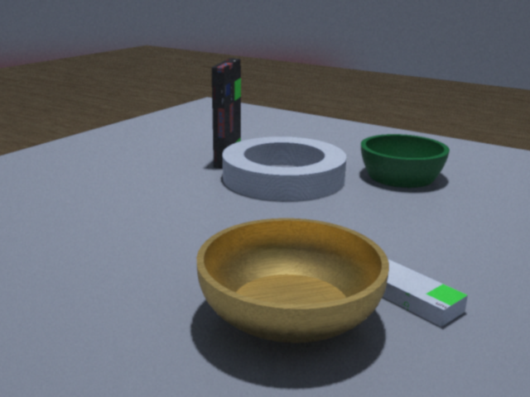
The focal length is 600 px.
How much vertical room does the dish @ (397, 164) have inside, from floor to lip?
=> 2.8cm.
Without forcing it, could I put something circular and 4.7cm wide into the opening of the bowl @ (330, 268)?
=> Yes.
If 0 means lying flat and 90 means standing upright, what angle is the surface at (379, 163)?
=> 78 deg.
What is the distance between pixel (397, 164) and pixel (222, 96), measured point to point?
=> 17.3cm.
